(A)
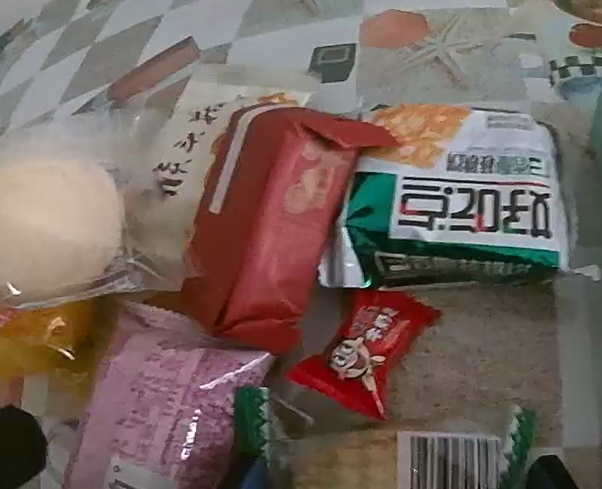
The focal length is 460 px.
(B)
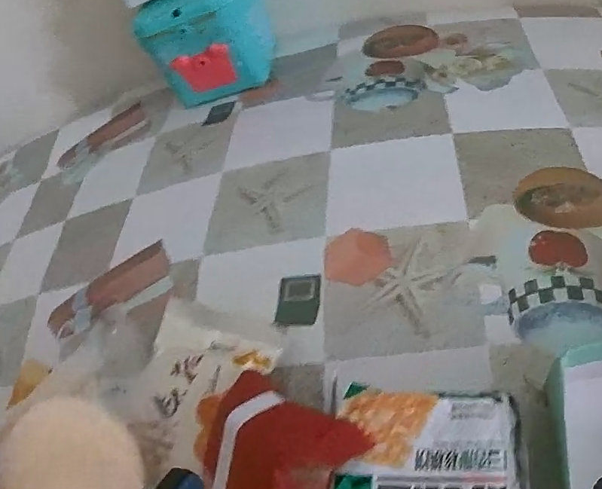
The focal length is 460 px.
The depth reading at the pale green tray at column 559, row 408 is 0.12 metres.
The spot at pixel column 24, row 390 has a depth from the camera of 0.18 metres.
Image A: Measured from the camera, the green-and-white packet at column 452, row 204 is 0.12 metres away.
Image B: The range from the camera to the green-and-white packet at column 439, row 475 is 0.12 metres.
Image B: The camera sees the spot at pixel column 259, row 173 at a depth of 0.26 metres.
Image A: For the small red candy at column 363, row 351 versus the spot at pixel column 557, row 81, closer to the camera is the small red candy at column 363, row 351.
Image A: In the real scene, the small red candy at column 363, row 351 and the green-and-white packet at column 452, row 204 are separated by 0.04 metres, point to point.
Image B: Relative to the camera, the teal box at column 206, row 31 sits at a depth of 0.27 metres.
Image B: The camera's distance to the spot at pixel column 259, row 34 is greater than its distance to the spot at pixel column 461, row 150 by 0.07 metres.
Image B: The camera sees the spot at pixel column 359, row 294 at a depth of 0.19 metres.
